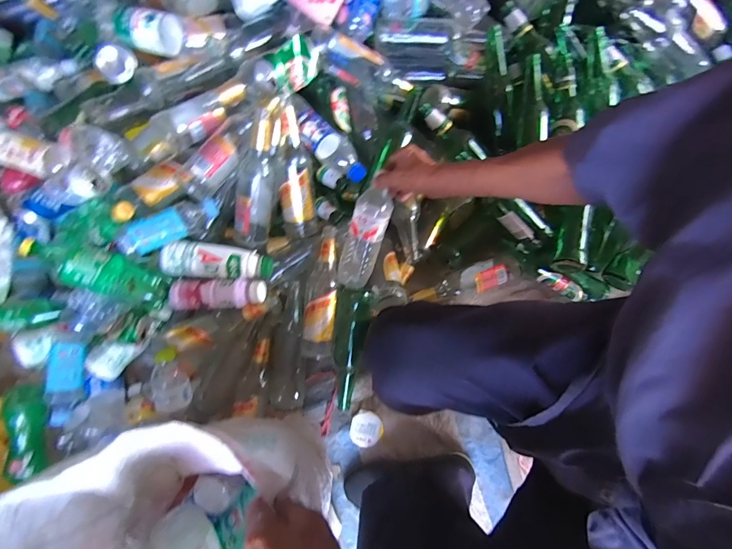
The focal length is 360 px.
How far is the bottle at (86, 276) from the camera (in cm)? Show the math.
Edge pixels: (18, 250), (170, 288)
Actual size ~ 28.9 cm
Apparent size = sqrt((170 - 18)**2 + (288 - 250)**2) = 157 px
Depth = focal length * actual size / apparent size = 360 * 28.9 / 157 = 66.3 cm
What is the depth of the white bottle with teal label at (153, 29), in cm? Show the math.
Edge pixels: (113, 21), (184, 38)
Actual size ~ 13.0 cm
Apparent size = sqrt((184 - 113)**2 + (38 - 21)**2) = 73 px
Depth = focal length * actual size / apparent size = 360 * 13.0 / 73 = 64.1 cm
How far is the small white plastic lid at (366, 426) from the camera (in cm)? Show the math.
Edge pixels: (366, 410), (366, 448)
Actual size ~ 8.0 cm
Apparent size = 448 - 410 = 38 px
Depth = focal length * actual size / apparent size = 360 * 8.0 / 38 = 75.8 cm
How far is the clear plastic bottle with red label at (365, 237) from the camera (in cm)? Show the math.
Edge pixels: (379, 188), (348, 288)
Actual size ~ 20.1 cm
Apparent size = sqrt((379 - 348)**2 + (288 - 188)**2) = 105 px
Depth = focal length * actual size / apparent size = 360 * 20.1 / 105 = 68.9 cm
